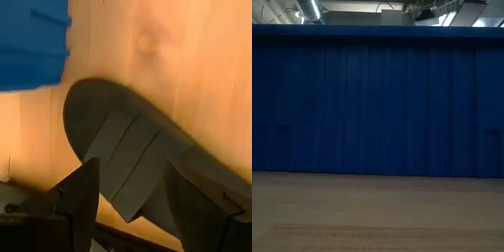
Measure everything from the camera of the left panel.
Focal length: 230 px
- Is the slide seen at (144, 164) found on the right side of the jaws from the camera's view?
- Yes.
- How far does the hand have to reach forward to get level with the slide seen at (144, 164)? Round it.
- About 0.08 m, forward only.
